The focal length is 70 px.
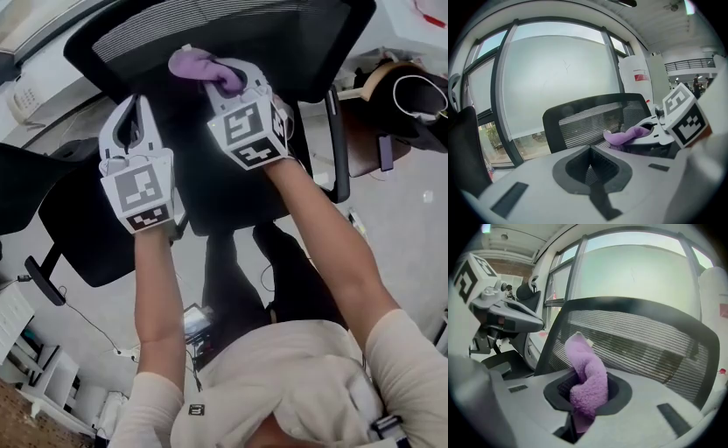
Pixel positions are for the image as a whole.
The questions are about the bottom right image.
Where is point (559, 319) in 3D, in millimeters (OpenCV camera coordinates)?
(-109, -53, 229)

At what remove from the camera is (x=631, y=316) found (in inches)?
5.56

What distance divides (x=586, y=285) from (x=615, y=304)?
887 mm

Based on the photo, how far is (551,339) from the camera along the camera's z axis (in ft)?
0.71

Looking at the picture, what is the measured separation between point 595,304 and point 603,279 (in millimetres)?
771

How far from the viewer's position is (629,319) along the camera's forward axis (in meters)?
0.14

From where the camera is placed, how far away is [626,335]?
143mm

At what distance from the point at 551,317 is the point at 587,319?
5.548 ft

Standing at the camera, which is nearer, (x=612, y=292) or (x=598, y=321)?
(x=598, y=321)

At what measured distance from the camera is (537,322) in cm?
11.0

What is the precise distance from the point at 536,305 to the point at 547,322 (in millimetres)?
1464

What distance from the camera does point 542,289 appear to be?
3.974 ft

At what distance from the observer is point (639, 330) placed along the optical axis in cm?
13.0

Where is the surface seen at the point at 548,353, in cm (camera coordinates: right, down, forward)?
(-14.4, 6.9, 21.2)

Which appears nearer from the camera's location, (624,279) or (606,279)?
(624,279)

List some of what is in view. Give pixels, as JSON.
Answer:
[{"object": "purple cloth", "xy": [587, 377]}]

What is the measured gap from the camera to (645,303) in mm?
117

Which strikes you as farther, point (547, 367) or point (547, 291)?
point (547, 291)
